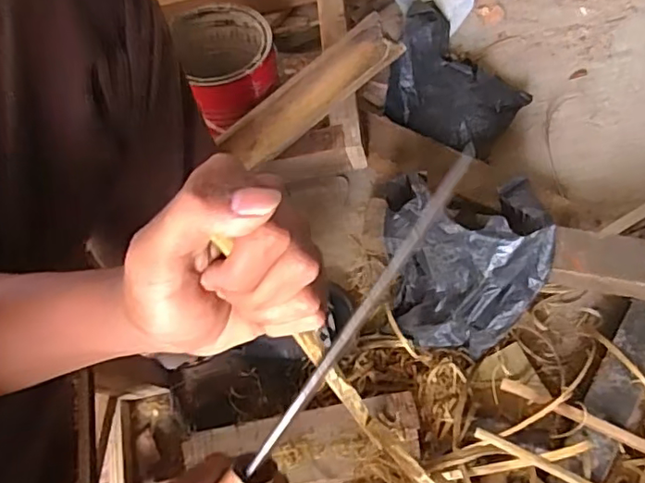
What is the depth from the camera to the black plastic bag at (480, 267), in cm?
65.5
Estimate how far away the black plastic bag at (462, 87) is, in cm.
85.3
